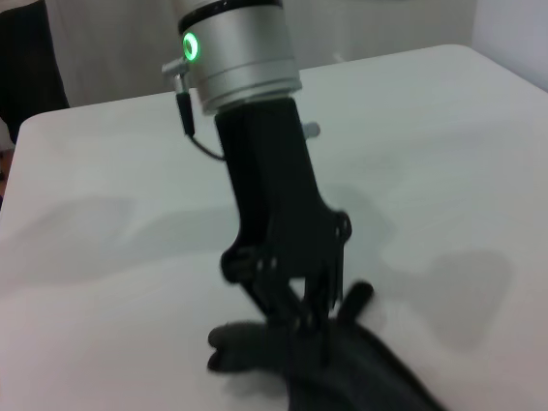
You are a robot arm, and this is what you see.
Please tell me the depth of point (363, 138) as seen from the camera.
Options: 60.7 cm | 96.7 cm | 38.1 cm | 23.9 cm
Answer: 60.7 cm
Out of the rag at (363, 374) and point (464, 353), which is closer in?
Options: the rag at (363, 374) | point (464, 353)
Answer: the rag at (363, 374)
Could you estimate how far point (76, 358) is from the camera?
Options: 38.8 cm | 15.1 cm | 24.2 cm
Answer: 38.8 cm
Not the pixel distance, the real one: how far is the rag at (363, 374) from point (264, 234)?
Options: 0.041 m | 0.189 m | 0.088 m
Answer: 0.088 m
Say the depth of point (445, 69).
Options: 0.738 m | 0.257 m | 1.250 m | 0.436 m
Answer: 0.738 m
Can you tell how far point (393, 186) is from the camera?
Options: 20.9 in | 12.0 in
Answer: 20.9 in
